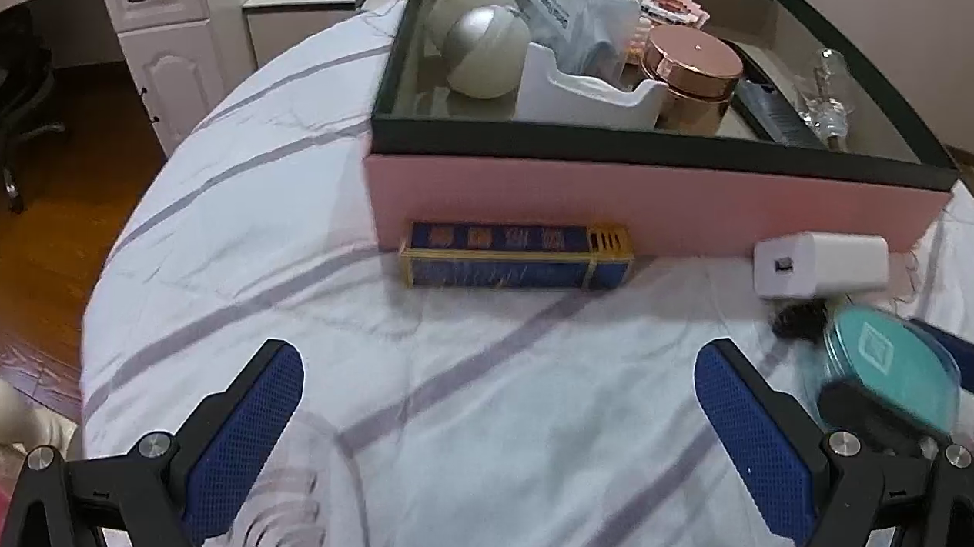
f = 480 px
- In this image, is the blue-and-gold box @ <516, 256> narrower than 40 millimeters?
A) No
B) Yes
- B)
